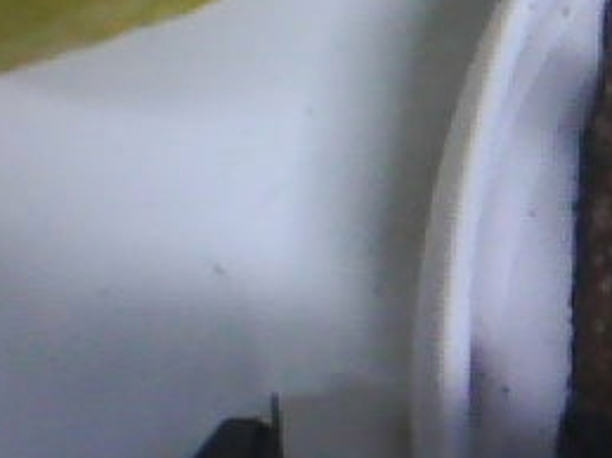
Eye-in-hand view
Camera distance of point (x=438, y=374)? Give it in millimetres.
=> Roughly 123 millimetres.
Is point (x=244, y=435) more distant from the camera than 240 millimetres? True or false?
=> False.
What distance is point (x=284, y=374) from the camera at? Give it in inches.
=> Roughly 5.6 inches.
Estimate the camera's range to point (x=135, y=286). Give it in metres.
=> Roughly 0.133 metres.
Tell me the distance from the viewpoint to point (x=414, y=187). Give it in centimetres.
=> Roughly 15.5 centimetres.
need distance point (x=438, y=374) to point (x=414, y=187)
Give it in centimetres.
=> Roughly 3.8 centimetres.
